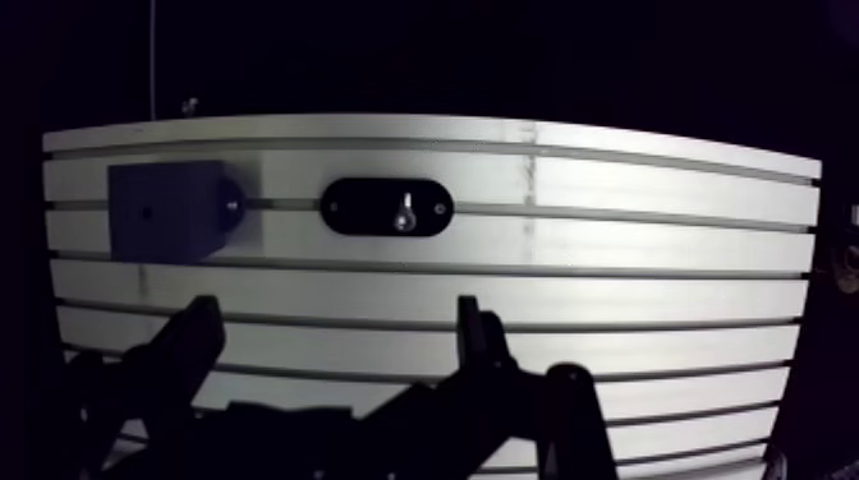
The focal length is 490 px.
Does the black oval holder plate at pixel (362, 201) measure narrower than 90 millimetres?
=> Yes.
To reach the dark blue block at pixel (177, 201), does the black oval holder plate at pixel (362, 201) need to go left or right, judging by the image?
=> Left.
